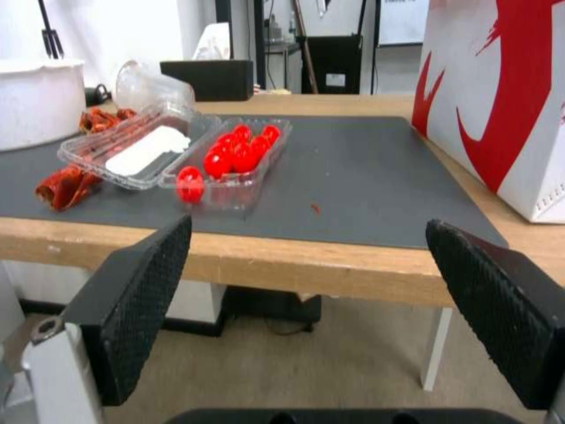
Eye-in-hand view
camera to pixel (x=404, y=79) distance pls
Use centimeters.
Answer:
256.4
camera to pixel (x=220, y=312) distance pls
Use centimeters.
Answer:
121.2
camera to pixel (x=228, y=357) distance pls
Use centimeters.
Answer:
109.7
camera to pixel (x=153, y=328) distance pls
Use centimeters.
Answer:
9.0
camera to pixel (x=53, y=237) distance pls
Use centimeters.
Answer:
25.6
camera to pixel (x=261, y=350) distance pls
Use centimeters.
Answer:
112.1
